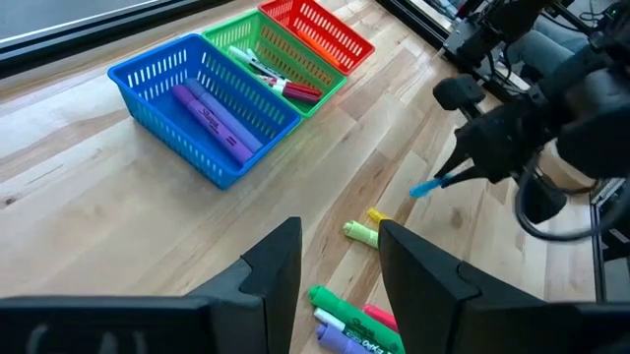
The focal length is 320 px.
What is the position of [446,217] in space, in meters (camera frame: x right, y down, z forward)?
(0.180, 0.053, 0.442)

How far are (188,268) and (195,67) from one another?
0.749 feet

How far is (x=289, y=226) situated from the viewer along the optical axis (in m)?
0.10

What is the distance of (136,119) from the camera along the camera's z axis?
0.32 meters

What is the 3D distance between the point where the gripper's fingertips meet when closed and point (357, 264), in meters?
0.25

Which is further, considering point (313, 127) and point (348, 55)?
point (348, 55)

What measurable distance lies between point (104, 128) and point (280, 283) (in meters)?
0.33

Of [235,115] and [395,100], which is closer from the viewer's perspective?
[235,115]

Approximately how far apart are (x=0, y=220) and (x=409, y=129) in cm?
49.0

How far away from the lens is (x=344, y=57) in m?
0.51

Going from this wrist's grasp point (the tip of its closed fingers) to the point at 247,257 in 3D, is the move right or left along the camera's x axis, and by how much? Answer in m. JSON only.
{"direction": "left", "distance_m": 0.026}

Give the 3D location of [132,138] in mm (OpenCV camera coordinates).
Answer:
(-187, -42, 320)

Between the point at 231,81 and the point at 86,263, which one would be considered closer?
the point at 86,263

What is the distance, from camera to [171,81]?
0.35 metres

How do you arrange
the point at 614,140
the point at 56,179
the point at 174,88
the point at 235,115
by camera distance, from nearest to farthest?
the point at 614,140, the point at 56,179, the point at 174,88, the point at 235,115

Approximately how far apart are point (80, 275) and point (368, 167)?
1.076ft

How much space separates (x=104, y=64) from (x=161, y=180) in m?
0.16

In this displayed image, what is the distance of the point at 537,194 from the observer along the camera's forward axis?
0.32 metres

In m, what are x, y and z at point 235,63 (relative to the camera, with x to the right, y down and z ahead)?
(-0.088, -0.126, 0.344)

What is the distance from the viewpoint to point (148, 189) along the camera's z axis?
30.0 cm

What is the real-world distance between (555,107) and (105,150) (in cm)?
43.1

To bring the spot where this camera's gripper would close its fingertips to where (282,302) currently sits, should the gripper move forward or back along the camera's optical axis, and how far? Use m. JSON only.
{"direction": "back", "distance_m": 0.039}

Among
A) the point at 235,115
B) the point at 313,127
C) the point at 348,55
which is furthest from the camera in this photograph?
the point at 348,55

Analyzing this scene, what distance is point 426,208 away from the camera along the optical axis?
436mm

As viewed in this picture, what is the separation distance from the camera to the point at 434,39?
0.71 metres

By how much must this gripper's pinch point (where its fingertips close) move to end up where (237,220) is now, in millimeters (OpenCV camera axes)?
(-90, 22, 210)

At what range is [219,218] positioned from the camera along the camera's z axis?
1.026 ft
